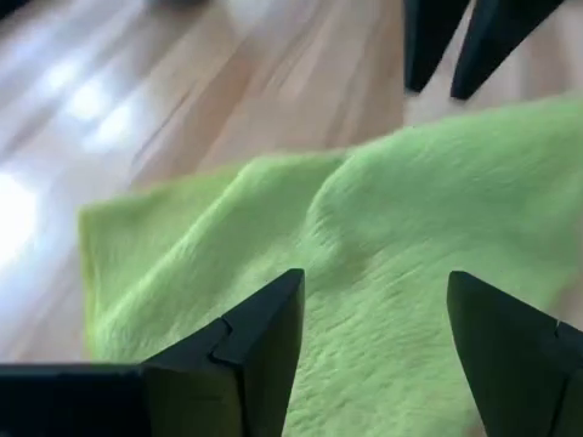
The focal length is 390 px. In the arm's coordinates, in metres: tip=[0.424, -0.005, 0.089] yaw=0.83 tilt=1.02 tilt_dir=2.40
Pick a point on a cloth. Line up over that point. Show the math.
Cloth: at (375, 291)
Where the gripper would land: (371, 385)
Error right in the image ≈ 0.005 m
Error up in the image ≈ 0.048 m
Image right, in the arm's axes = (cos(yaw), sin(yaw)) = (cos(0.83), sin(0.83)) = (0.675, 0.738)
Image up, in the arm's axes = (-sin(yaw), cos(yaw)) = (-0.738, 0.675)
Move = error right × image right + error up × image up = 0.005 × (0.675, 0.738) + 0.048 × (-0.738, 0.675) = (-0.032, 0.036) m
New position = tip + move = (0.424, -0.005) + (-0.032, 0.036) = (0.392, 0.031) m
Length of the move = √((-0.032)² + 0.036²) = 0.048 m
Lined up before the move (within 0.02 m)? 0.048 ≥ 0.02, so no
